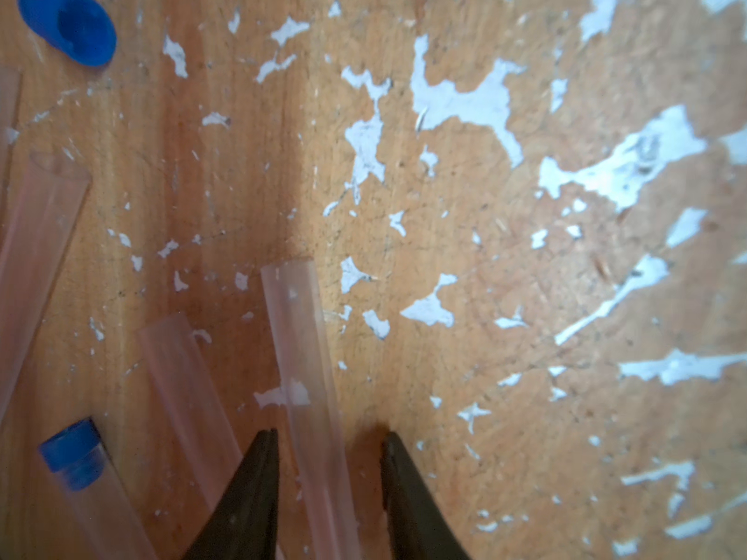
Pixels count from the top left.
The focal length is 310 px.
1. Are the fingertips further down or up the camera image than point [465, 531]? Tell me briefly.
In the camera image, the fingertips appear further up.
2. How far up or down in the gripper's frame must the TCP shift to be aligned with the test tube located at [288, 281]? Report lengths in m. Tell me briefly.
Move 0.042 m up.
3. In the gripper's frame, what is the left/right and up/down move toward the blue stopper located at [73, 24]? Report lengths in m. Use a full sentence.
It's 0.072 m to the left and 0.106 m up in the gripper's frame.
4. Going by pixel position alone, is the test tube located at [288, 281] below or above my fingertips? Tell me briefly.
The test tube located at [288, 281] appears above the fingertips in the photo.
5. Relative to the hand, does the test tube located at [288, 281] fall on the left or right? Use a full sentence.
The test tube located at [288, 281] is positioned to the gripper's left.
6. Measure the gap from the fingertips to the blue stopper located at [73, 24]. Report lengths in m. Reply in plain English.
Straight-line range from the fingertips to the blue stopper located at [73, 24]: 0.136 m.
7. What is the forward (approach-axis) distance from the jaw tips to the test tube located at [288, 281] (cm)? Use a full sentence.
In the gripper's forward direction, the gap from the tips to the test tube located at [288, 281] measures 2.2 cm.
